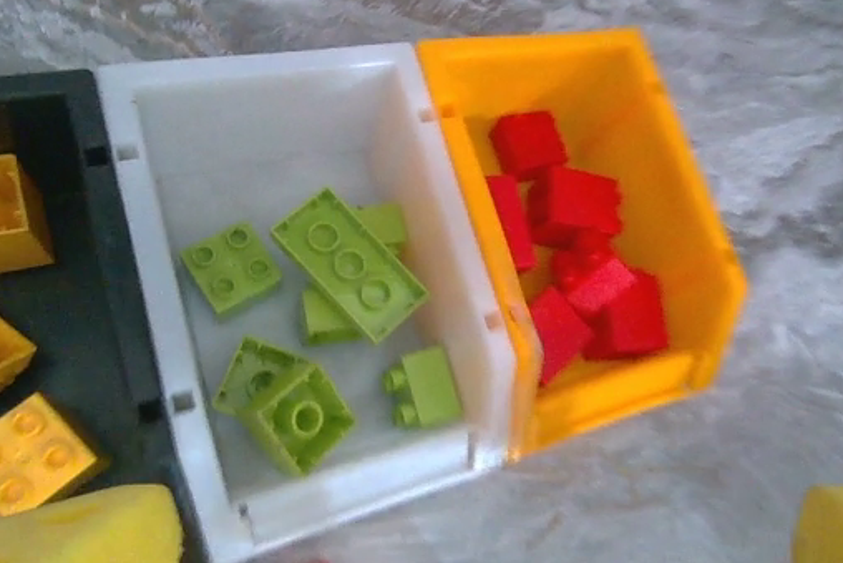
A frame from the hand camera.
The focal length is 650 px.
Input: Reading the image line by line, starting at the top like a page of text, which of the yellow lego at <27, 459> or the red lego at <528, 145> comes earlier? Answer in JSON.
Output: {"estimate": "the red lego"}
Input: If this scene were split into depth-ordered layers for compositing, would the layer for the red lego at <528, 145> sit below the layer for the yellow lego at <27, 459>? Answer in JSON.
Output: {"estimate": "yes"}
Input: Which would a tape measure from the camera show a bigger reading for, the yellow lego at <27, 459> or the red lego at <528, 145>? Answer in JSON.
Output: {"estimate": "the red lego"}
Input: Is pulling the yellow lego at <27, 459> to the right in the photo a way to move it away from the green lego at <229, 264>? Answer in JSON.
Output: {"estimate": "no"}
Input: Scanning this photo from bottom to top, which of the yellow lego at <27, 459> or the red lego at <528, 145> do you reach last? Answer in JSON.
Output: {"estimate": "the red lego"}
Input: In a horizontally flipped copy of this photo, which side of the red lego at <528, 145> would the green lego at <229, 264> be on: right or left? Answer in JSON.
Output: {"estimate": "right"}
